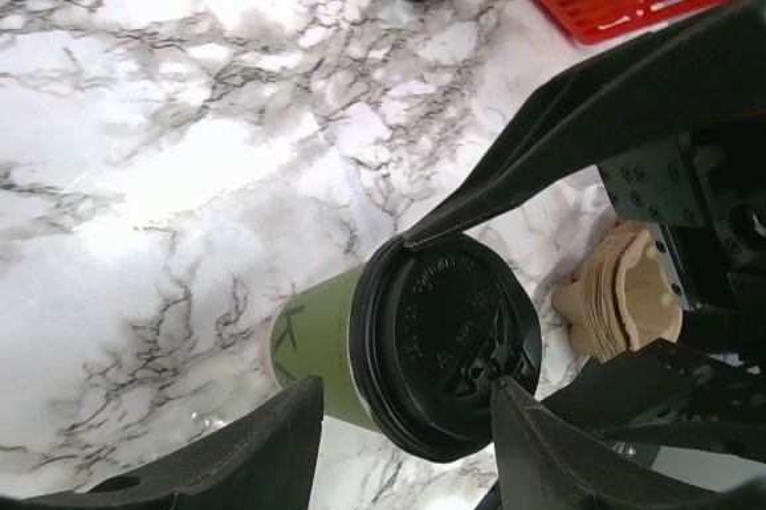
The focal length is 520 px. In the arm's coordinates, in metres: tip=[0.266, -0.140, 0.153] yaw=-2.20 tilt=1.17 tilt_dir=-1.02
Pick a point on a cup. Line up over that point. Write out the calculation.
Cup: pixel (411, 334)
Going straight down, the gripper lands at: (222, 390)
Gap right in the picture ≈ 0.020 m
Gap up in the picture ≈ 0.018 m
Picture right, in the arm's axes = (cos(yaw), sin(yaw)) = (cos(-2.20), sin(-2.20)) = (-0.589, -0.808)
Picture up, in the arm's axes = (-sin(yaw), cos(yaw)) = (0.808, -0.589)
Move = gap right × picture right + gap up × picture up = 0.020 × (-0.589, -0.808) + 0.018 × (0.808, -0.589) = (0.003, -0.027) m
Goal = tip + move = (0.266, -0.140) + (0.003, -0.027) = (0.269, -0.167) m
Distance to move = √(0.003² + (-0.027)²) = 0.027 m
Already lined up (within 0.02 m)? 0.027 ≥ 0.02, so no
